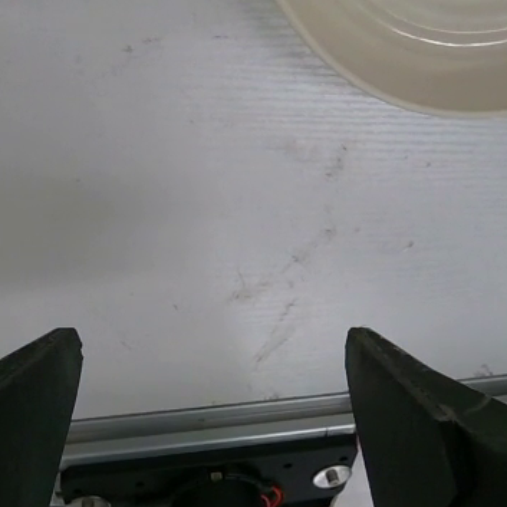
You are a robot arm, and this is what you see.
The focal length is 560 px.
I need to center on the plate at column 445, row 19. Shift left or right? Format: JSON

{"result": "right"}

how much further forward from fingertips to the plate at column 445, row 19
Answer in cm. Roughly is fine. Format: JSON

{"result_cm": 11}

